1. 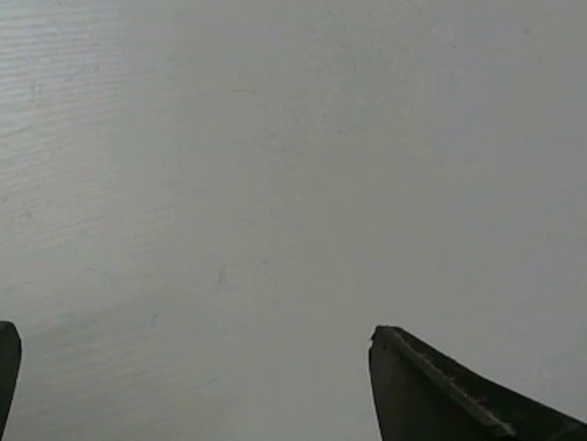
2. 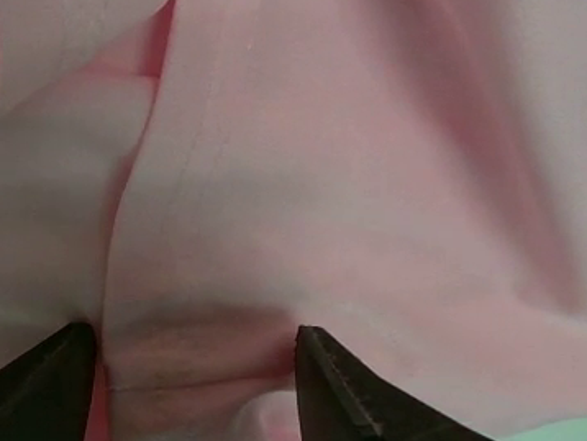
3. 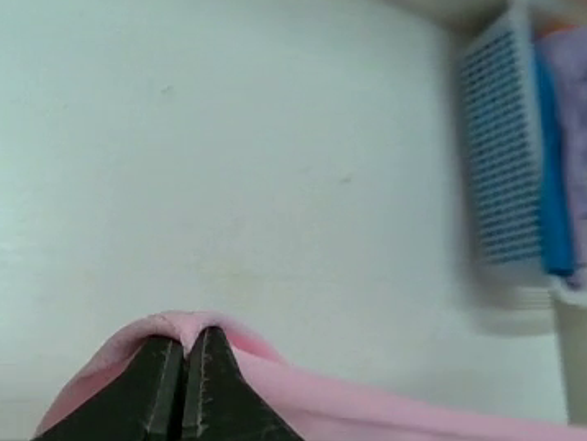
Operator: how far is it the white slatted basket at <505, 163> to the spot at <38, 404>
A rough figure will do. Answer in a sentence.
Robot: The estimated distance from the spot at <38, 404> to the white slatted basket at <505, 163> is 56 centimeters.
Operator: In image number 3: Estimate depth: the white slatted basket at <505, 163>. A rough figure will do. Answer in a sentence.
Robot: The camera's distance to the white slatted basket at <505, 163> comes out to 74 centimeters.
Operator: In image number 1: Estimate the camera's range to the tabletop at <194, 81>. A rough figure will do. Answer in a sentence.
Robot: The depth of the tabletop at <194, 81> is 31 centimeters.
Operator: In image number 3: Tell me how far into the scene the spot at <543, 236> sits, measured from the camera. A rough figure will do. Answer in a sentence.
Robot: The range from the camera to the spot at <543, 236> is 69 centimeters.
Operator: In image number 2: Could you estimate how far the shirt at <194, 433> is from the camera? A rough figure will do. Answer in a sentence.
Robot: The shirt at <194, 433> sits 15 centimeters from the camera.
